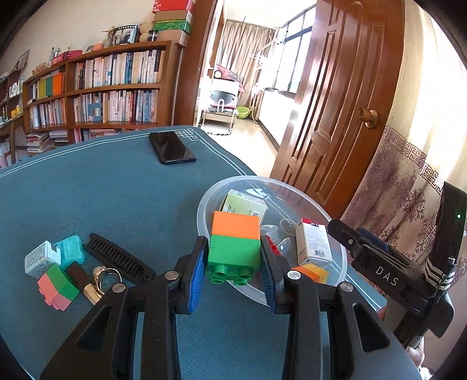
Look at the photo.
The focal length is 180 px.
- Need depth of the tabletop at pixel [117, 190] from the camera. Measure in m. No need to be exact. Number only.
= 0.25
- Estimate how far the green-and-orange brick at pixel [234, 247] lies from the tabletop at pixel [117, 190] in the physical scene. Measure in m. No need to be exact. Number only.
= 0.25
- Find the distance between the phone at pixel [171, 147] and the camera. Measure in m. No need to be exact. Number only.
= 0.38
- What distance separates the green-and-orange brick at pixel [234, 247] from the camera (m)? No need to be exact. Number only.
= 0.10
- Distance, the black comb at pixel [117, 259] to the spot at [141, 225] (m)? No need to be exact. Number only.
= 0.06
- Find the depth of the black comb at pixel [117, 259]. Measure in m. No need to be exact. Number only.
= 0.16
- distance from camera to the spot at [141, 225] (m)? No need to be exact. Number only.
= 0.22
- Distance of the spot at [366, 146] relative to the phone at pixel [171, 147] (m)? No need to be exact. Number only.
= 0.65
